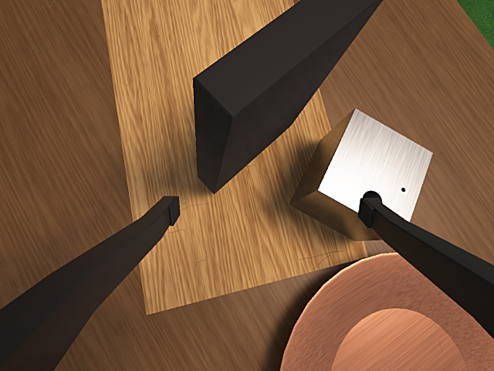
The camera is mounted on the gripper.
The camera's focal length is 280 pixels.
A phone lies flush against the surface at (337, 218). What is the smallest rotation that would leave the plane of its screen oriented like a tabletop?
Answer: about 90°
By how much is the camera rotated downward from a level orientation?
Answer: about 74°
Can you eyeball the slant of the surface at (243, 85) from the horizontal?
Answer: about 0°
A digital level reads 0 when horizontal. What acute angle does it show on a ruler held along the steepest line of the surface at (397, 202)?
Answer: about 0°
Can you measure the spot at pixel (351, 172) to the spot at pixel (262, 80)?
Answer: about 0.136 m
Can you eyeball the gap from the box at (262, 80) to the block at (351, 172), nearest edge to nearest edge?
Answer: about 0.037 m
